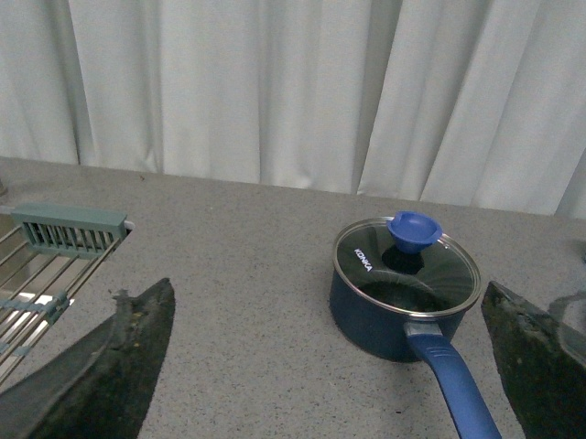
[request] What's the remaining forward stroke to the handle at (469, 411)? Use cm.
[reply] 7.8 cm
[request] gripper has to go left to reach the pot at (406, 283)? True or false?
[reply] false
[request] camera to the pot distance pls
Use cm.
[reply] 39.2 cm
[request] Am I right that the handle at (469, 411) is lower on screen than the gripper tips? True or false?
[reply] true
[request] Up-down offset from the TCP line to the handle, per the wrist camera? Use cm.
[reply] down by 17.7 cm
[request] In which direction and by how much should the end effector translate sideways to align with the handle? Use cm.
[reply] right by 11.6 cm
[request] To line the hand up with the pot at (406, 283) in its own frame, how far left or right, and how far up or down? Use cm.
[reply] right by 11.2 cm / down by 18.4 cm
